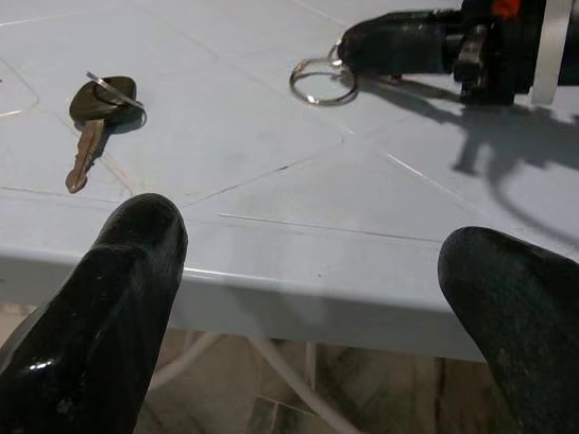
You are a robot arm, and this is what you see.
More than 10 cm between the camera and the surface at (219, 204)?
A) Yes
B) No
A
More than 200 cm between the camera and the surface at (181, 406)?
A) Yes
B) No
B
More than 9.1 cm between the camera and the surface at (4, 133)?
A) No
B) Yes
B
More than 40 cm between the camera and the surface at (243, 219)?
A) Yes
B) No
B
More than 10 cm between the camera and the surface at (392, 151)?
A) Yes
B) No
A
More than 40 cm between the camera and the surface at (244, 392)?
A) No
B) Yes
B
